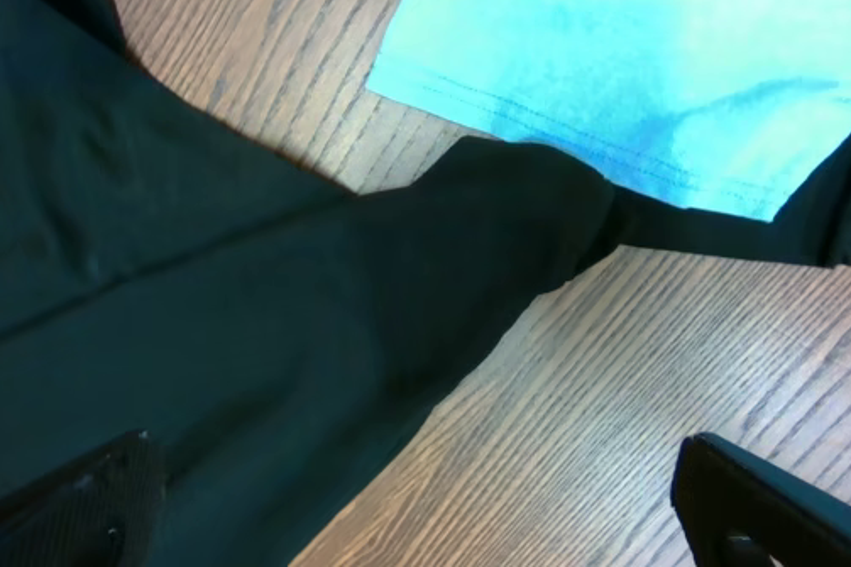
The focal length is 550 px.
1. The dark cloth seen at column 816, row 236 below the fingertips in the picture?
no
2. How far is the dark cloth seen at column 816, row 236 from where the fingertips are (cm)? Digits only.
21.6
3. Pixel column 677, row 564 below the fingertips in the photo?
yes
